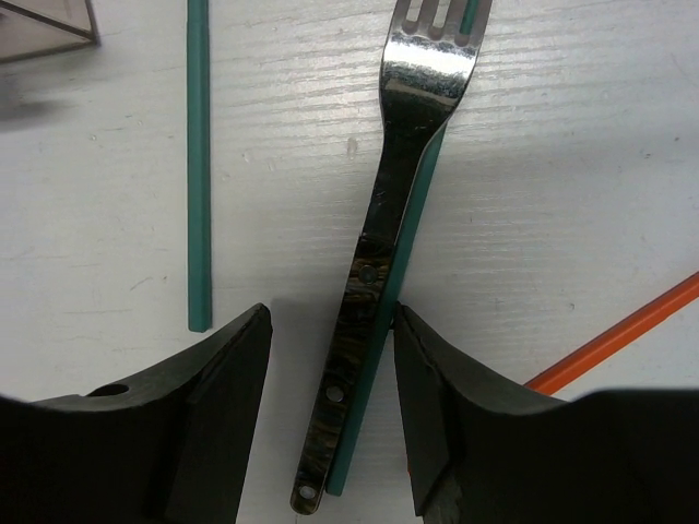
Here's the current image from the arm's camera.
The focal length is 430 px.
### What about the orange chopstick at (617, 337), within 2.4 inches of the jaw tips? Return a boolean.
False

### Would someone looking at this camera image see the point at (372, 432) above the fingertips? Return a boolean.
False

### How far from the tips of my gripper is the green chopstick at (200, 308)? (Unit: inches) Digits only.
1.9

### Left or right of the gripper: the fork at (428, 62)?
right

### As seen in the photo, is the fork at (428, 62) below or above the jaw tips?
Above

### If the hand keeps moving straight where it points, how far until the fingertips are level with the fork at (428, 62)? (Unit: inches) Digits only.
1.7

